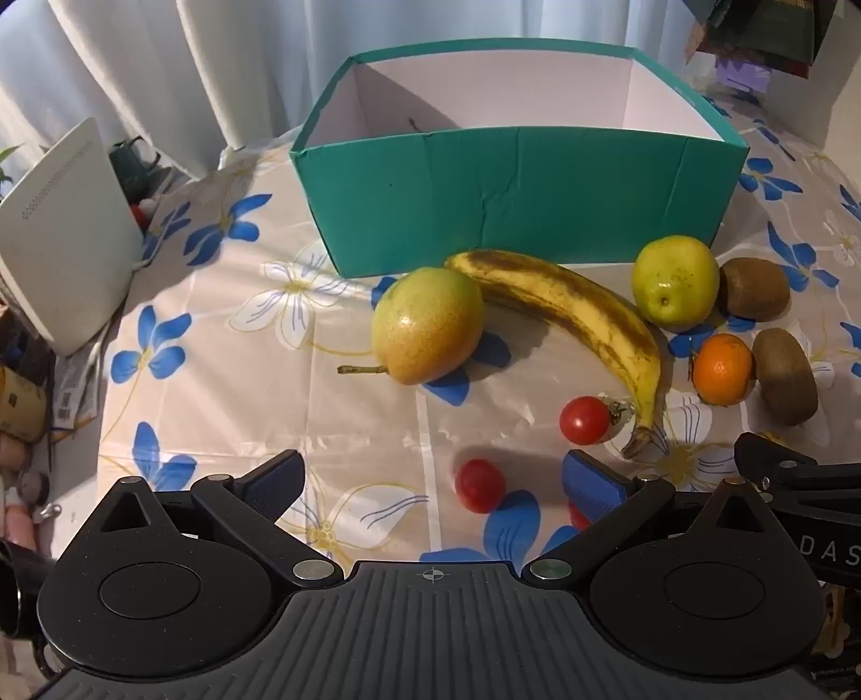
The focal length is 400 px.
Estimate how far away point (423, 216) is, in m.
0.234
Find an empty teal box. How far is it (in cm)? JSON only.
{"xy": [516, 194], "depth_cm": 21.8}
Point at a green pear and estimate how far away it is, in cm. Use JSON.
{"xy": [675, 283], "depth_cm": 19.0}
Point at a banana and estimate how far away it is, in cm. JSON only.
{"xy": [581, 318], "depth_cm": 21.5}
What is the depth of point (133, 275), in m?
0.344
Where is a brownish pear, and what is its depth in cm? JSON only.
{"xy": [427, 326], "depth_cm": 19.4}
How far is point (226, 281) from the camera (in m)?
0.304
